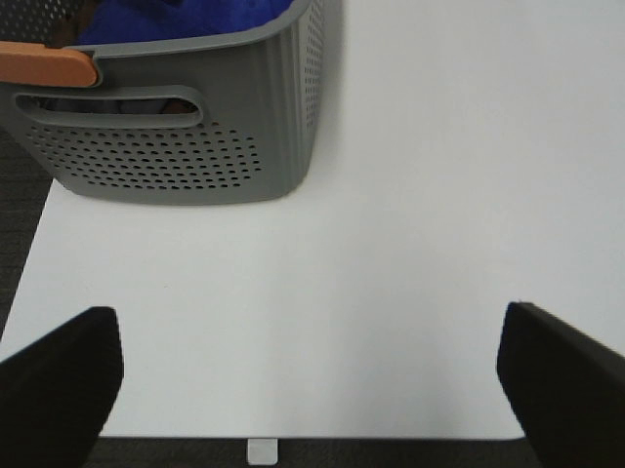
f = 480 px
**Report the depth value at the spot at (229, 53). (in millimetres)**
266 mm

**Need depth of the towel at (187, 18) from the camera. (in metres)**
0.454 m

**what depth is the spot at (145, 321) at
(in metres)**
0.386 m

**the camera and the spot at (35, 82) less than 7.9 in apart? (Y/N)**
N

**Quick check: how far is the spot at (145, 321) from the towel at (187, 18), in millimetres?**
278 mm

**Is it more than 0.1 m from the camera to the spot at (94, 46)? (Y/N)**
Y

